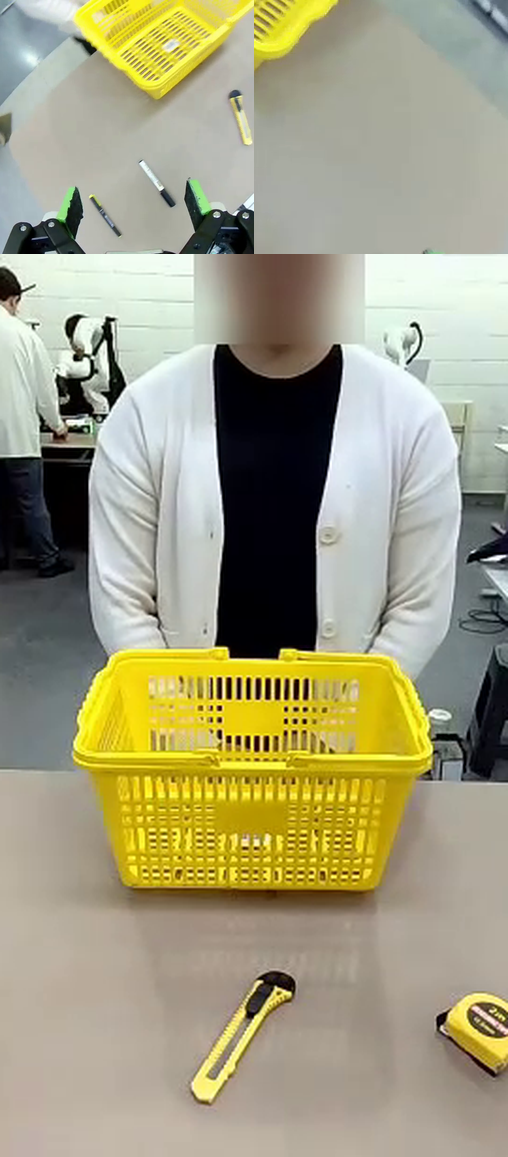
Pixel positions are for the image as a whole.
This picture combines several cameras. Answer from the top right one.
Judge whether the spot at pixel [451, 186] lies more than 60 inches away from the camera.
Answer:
No.
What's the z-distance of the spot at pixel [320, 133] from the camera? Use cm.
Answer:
51.9 centimeters.
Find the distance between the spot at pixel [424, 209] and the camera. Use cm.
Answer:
56.4 centimeters.
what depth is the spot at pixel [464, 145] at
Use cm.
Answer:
61.8 centimeters.
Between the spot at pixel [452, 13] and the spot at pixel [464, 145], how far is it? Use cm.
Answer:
145.8 centimeters.
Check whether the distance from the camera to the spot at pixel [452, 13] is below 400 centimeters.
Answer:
Yes.
